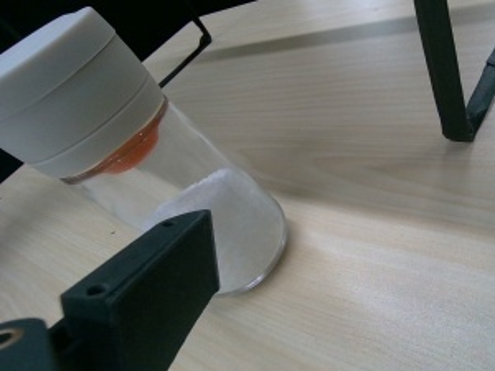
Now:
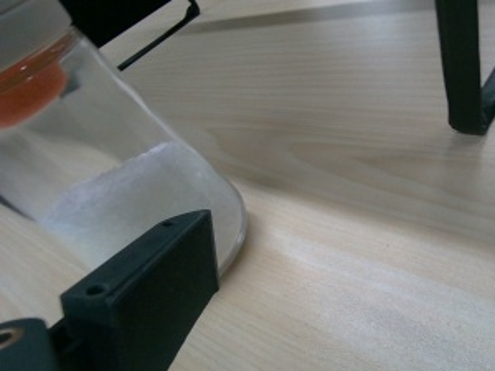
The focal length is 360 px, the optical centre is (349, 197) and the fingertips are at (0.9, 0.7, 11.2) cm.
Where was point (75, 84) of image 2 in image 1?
[169, 136]
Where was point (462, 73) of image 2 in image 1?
[449, 96]
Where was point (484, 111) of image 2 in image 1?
[470, 121]
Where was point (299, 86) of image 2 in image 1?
[313, 107]
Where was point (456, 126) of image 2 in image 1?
[448, 135]
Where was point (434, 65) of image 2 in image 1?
[426, 82]
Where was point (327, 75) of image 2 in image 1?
[336, 95]
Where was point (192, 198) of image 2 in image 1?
[249, 211]
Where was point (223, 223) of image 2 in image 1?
[271, 228]
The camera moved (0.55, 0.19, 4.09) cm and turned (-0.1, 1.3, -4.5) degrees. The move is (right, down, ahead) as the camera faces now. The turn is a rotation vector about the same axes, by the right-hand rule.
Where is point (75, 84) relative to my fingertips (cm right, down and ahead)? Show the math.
In image 1: (169, 136)
Lens distortion: small
Without the rotation = (169, 136) rotated by (0.1, -1.3, 4.5) degrees = (164, 120)
Disparity in x = 164 - 75 = 89 px
Pixels from centre = 164 - 349 = -185 px
Depth = (focal length × move right - pixels from centre × move ahead) / disparity = (360 × 0.55 - (-185) × 4.09) / 89 = (198 - (-756.65)) / 89 = 954.65 / 89 = 10.7 cm
Right of the camera = (x - centre x) × depth / focal length = (75 - 349) × 10.7 / 360 = -8.1 cm
Down from the camera = (y - centre y) × depth / focal length = (84 - 197) × 10.7 / 360 = -3.4 cm
Offset = (right, down, depth) - fingertips = (-8.1, -3.4, 10.7) - (0.9, 0.7, 11.2) = (-9.0, -4.1, -0.5) cm
Between the fingers? no
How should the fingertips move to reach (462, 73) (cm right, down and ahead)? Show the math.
In image 1: (449, 96)
Lens distortion: small
Without the rotation = (449, 96) rotated by (0.1, -1.3, 4.5) degrees = (448, 104)
Disparity in y = 104 - 73 = 31 px
Pixels from centre = 104 - 197 = -93 px
Depth = (focal length × move down - pixels from centre × move ahead) / disparity = (360 × 0.19 - (-93) × 4.09) / 31 = (68.4 - (-380.37)) / 31 = 448.77 / 31 = 14.5 cm
Right of the camera = (x - centre x) × depth / focal length = (462 - 349) × 14.5 / 360 = 4.6 cm
Down from the camera = (y - centre y) × depth / focal length = (73 - 197) × 14.5 / 360 = -5.0 cm
Offset = (right, down, depth) - fingertips = (4.6, -5.0, 14.5) - (0.9, 0.7, 11.2) = (3.7, -5.7, 3.3) cm
Between the fingers? no
